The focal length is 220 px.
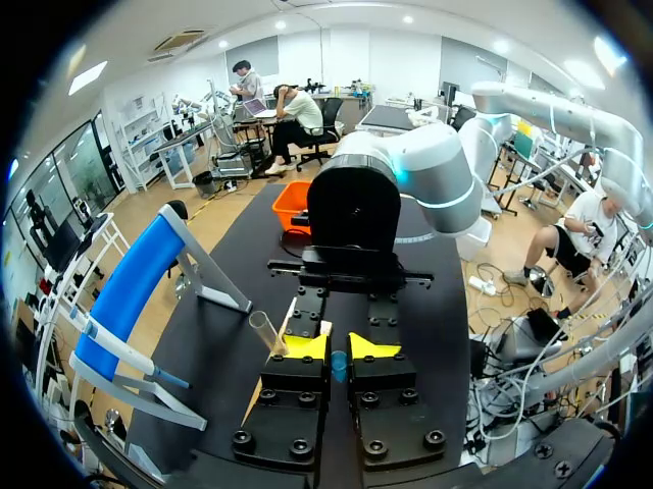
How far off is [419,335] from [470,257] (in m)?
1.38

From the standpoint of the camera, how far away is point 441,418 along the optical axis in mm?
276

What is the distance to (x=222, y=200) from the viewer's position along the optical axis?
2172mm

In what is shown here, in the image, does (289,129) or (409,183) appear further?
(289,129)

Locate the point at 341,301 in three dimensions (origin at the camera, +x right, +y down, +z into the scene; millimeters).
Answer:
(9, 98, 458)

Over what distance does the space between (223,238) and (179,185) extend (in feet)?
9.68

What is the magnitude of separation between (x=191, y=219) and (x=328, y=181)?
2.45 meters

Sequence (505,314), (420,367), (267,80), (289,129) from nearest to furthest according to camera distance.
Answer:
(420,367)
(505,314)
(289,129)
(267,80)

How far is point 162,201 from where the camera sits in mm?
2338

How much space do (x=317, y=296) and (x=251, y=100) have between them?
282.6cm

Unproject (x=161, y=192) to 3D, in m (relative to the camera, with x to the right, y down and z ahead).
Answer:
(-2.871, -1.037, 2.564)

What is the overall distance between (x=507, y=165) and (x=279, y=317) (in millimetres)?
4830

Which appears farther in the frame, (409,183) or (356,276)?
(409,183)

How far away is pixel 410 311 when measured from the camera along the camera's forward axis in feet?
1.43

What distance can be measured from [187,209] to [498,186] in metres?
4.13

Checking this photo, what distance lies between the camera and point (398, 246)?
56.4cm

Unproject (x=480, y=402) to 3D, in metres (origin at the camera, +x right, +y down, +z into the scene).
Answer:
(0.722, 0.748, 0.721)

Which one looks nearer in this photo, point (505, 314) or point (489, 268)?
point (505, 314)

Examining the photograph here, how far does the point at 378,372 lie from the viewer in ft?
0.26

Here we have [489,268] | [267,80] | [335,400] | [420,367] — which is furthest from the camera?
[267,80]

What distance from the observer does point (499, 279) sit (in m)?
1.37

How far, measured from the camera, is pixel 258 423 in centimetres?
5.4

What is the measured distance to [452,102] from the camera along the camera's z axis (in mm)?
3287
